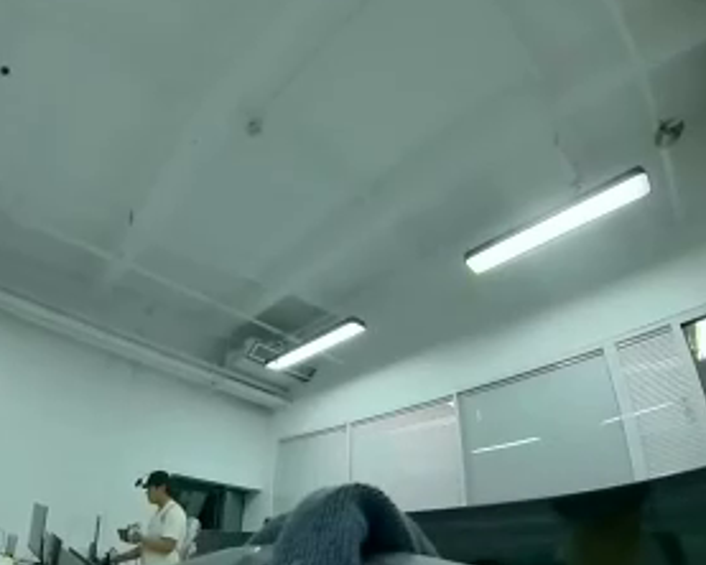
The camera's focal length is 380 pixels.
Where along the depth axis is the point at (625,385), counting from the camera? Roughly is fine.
2.1 m
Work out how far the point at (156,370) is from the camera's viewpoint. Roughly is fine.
3.7 m
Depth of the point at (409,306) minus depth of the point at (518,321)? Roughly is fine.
0.9 m
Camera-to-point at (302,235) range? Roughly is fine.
3.4 m
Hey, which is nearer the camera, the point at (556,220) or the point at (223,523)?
the point at (556,220)
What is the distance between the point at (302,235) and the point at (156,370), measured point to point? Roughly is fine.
2.2 m
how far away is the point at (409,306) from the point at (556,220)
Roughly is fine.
1.8 m
